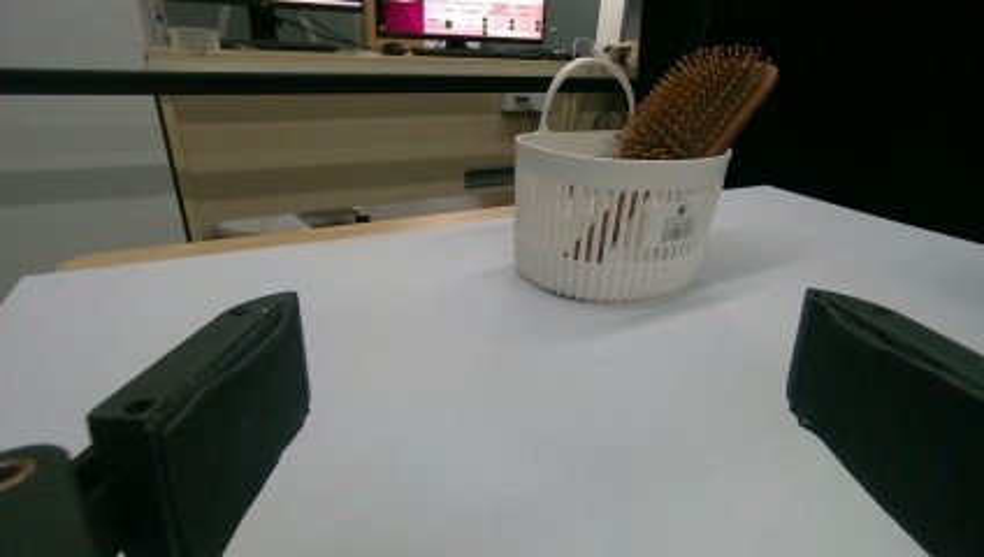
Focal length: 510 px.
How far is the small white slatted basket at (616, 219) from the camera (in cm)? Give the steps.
Actual size ≈ 14.1 cm
Opposite edges: (516, 156), (712, 211)
Size in pixels = √((712 − 516)² + (211 − 156)²) = 204 px
Depth = focal length × actual size ÷ size in pixels = 510 × 14.1 ÷ 204 = 35.2 cm
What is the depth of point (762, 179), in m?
1.190
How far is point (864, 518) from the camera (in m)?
0.194
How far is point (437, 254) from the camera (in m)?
0.424
